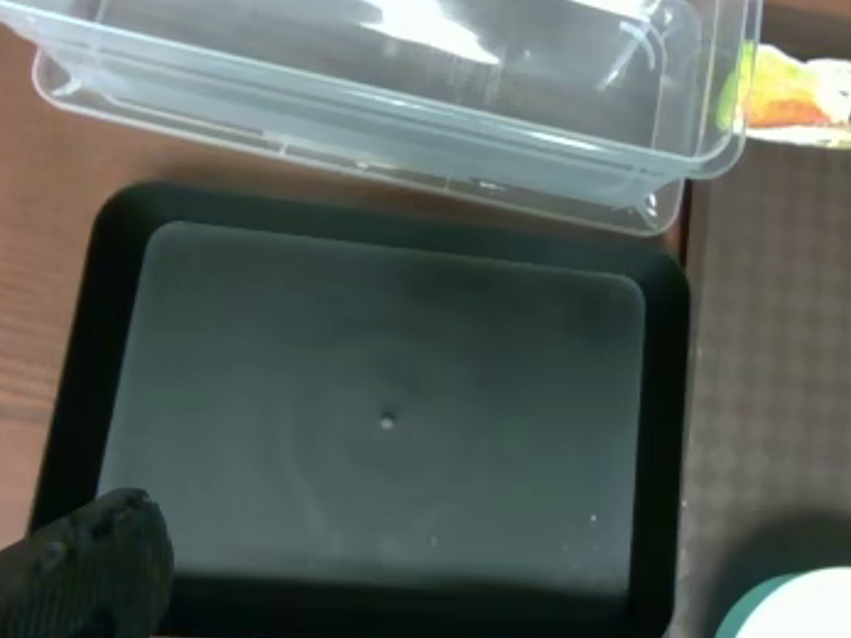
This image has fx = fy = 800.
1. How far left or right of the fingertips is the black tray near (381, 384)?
7.5 cm left
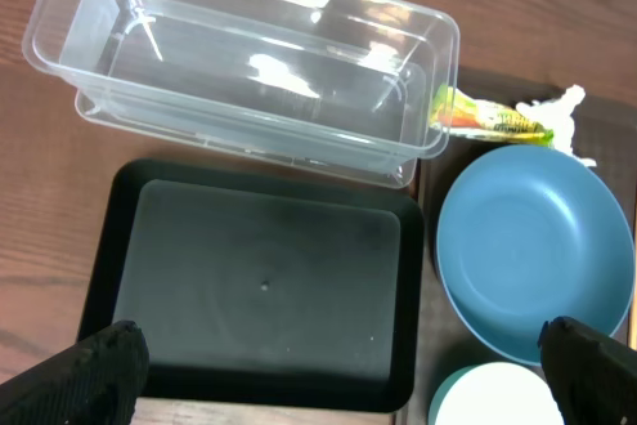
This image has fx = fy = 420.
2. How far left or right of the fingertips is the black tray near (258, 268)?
7.5 cm left
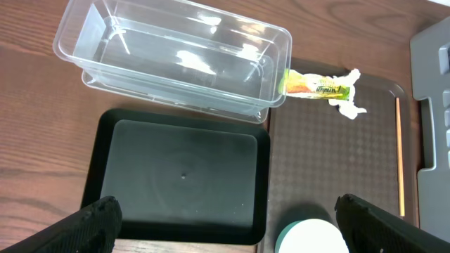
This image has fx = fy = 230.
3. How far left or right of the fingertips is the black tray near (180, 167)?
7.7 cm left
